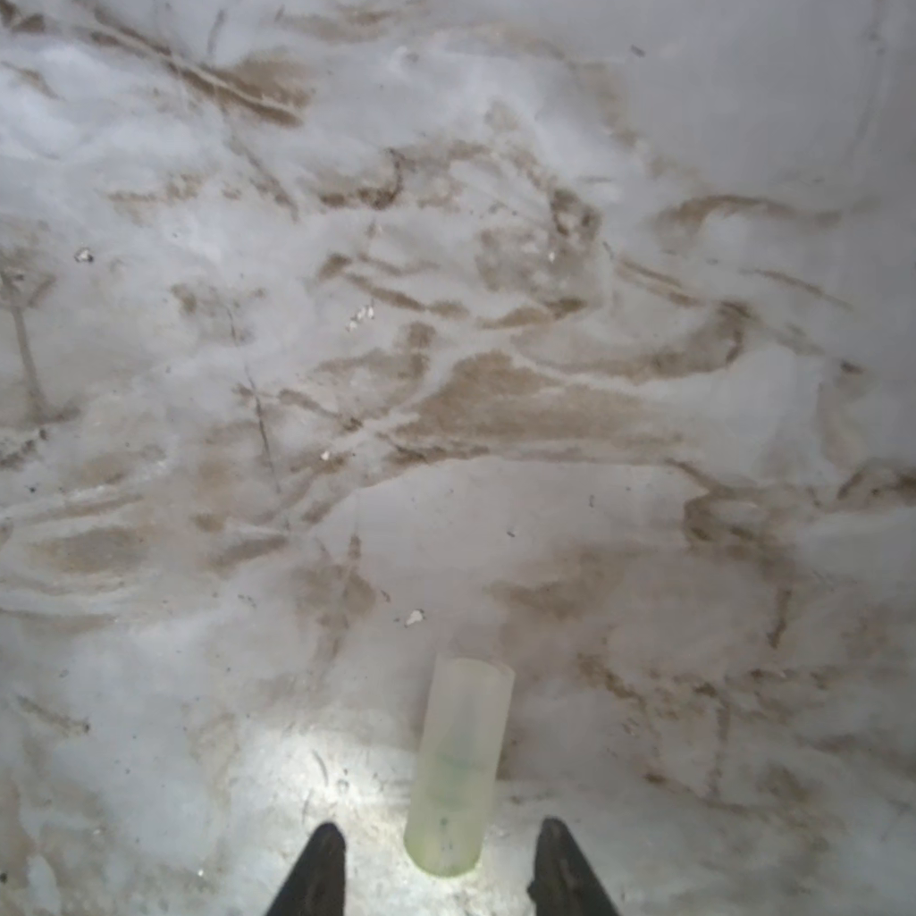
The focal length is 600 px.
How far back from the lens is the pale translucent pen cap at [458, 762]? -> Looks like 4.8 inches.
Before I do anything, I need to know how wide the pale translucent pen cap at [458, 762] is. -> 0.6 inches, roughly.
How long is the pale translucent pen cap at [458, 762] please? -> About 1.7 inches, I think.
